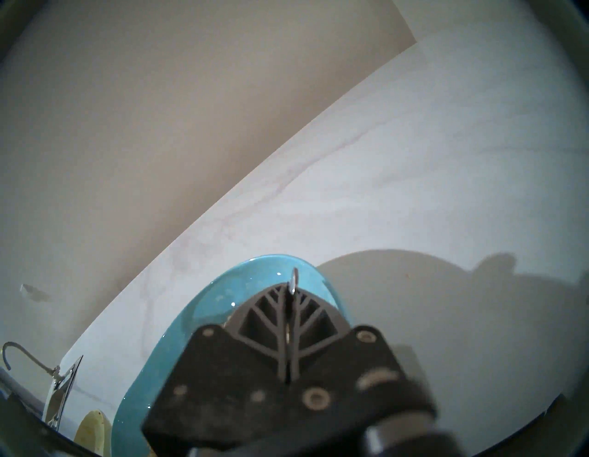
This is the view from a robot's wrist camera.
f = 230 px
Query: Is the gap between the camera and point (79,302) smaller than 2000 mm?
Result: yes
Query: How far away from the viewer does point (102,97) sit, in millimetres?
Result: 623 mm
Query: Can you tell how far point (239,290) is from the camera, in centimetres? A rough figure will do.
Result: 19 cm
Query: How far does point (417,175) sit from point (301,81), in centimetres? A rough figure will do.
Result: 70 cm
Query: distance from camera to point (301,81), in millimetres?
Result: 740 mm
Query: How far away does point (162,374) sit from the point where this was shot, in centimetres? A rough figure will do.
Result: 18 cm
